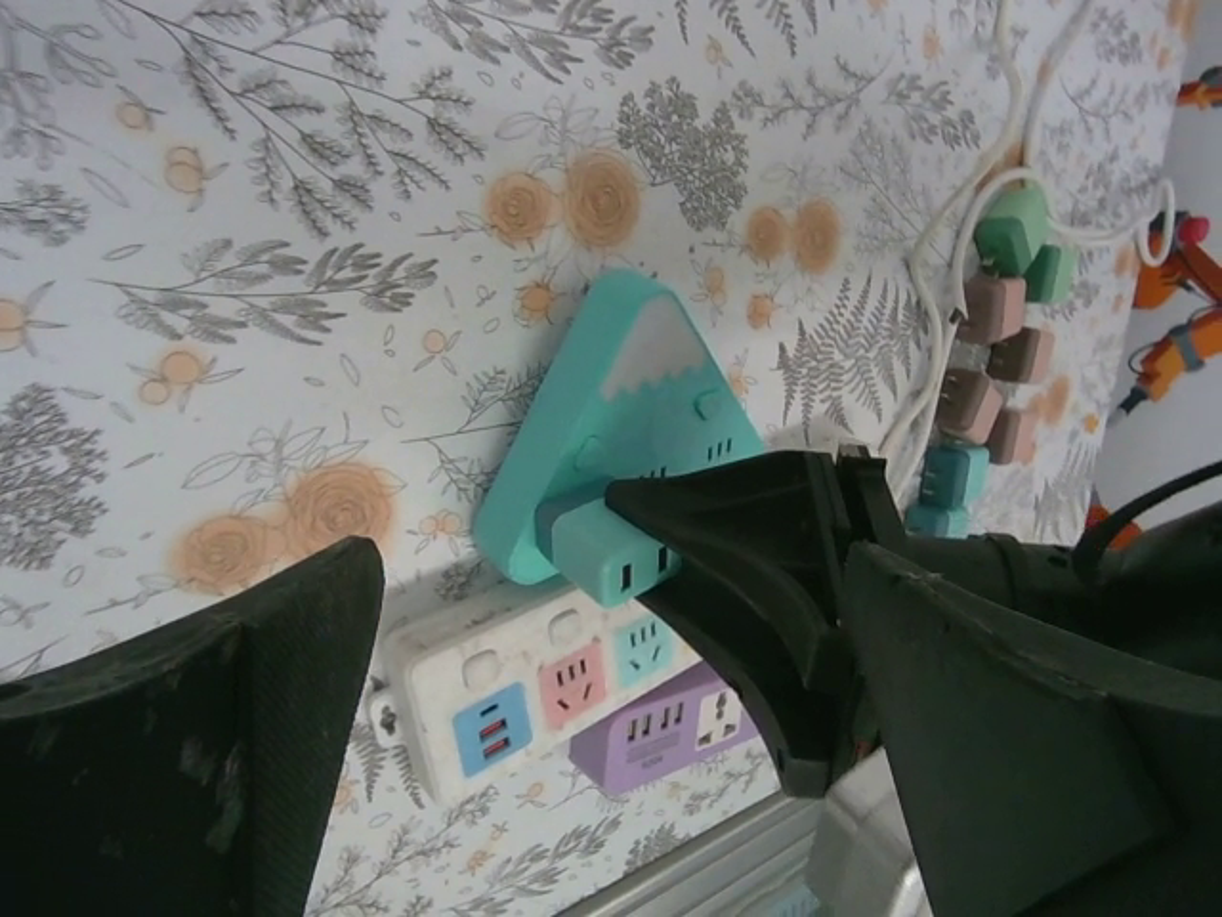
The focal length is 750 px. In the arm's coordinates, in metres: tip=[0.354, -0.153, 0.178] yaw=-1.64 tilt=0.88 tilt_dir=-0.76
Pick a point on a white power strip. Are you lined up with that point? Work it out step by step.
White power strip: pixel (520, 667)
Going straight down, the gripper lands at: (342, 427)
Gap right in the picture ~ 0.060 m
Gap up in the picture ~ -0.108 m
Picture right, in the arm's axes = (cos(yaw), sin(yaw)) = (cos(-1.64), sin(-1.64)) = (-0.069, -0.998)
Picture up, in the arm's axes = (-sin(yaw), cos(yaw)) = (0.998, -0.069)
Move = gap right * picture right + gap up * picture up = 0.060 * (-0.069, -0.998) + (-0.108) * (0.998, -0.069) = (-0.112, -0.052) m
Target = tip + move = (0.354, -0.153) + (-0.112, -0.052) = (0.242, -0.205) m
Length of the move = sqrt((-0.112)**2 + (-0.052)**2) = 0.123 m
Lined up (within 0.02 m)? 0.123 >= 0.02, so no
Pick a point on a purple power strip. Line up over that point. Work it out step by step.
Purple power strip: pixel (690, 717)
Going straight down, the gripper lands at: (342, 427)
Gap right in the picture ~ 0.162 m
Gap up in the picture ~ -0.172 m
Picture right, in the arm's axes = (cos(yaw), sin(yaw)) = (cos(-1.64), sin(-1.64)) = (-0.069, -0.998)
Picture up, in the arm's axes = (-sin(yaw), cos(yaw)) = (0.998, -0.069)
Move = gap right * picture right + gap up * picture up = 0.162 * (-0.069, -0.998) + (-0.172) * (0.998, -0.069) = (-0.183, -0.150) m
Target = tip + move = (0.354, -0.153) + (-0.183, -0.150) = (0.171, -0.303) m
Length of the move = sqrt((-0.183)**2 + (-0.150)**2) = 0.237 m
Lined up before the move (within 0.02 m)? 0.237 >= 0.02, so no
